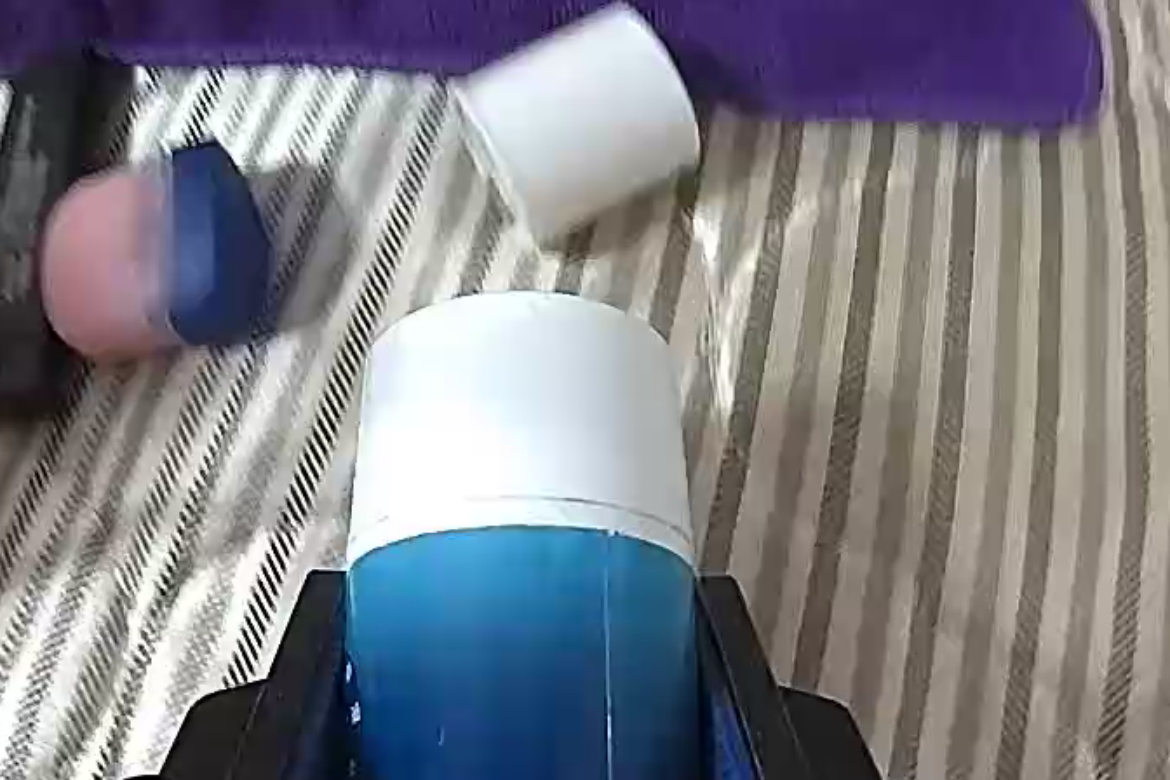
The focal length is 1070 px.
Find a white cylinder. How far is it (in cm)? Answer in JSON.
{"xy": [582, 117], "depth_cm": 15.7}
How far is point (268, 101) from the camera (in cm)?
20.1
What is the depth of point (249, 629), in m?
0.15
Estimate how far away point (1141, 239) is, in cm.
16.5
